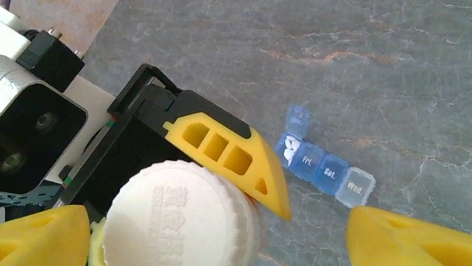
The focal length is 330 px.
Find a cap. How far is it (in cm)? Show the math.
Pixel: (182, 231)
Edges: (105, 232), (257, 232)
Apparent span = 257 - 105 = 152 px
Physical span ≈ 4.8 cm
Distance from the camera = focal length × physical span / apparent span = 330 × 4.8 / 152 = 10.4 cm
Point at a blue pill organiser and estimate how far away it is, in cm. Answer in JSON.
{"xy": [324, 166], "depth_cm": 36.5}
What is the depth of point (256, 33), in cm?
48.4
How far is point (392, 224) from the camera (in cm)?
7.9
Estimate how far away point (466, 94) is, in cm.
33.4
